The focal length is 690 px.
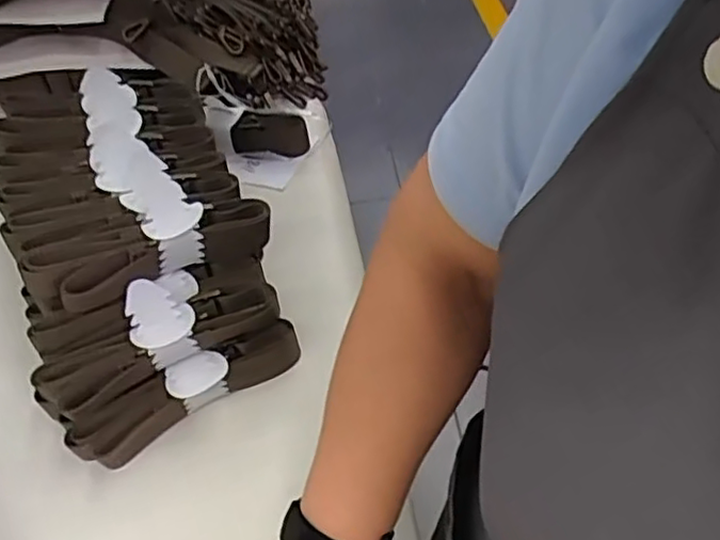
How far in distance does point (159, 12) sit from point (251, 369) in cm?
48.3

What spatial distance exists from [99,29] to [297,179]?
0.311 meters

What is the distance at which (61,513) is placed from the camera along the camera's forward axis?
20.86 inches

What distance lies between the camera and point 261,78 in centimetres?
85.1

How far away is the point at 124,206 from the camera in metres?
0.585

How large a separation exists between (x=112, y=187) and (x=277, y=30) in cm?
37.0

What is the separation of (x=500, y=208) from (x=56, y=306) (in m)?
0.410

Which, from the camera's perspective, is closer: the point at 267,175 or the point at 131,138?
the point at 131,138

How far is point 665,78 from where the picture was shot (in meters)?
0.211

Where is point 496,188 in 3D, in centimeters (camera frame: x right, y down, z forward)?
(6.2, -3.7, 31.3)

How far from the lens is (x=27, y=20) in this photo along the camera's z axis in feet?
2.770

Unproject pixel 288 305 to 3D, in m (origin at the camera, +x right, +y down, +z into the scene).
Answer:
(-0.066, 0.033, 0.639)

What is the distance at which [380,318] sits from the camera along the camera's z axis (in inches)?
15.07

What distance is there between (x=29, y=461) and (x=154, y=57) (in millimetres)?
492

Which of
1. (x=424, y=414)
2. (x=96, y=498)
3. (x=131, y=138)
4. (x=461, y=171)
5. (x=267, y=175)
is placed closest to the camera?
(x=461, y=171)

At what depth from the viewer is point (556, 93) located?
0.875 feet

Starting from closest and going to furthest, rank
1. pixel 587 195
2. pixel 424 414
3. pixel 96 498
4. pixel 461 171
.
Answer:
pixel 587 195
pixel 461 171
pixel 424 414
pixel 96 498

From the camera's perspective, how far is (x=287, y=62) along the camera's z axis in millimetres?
884

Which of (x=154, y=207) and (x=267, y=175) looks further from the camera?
(x=267, y=175)

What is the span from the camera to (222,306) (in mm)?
572

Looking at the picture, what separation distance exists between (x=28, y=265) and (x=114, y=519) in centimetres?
20.3

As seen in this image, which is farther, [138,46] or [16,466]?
[138,46]

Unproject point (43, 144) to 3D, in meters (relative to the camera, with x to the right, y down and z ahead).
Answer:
(-0.289, -0.114, 0.641)
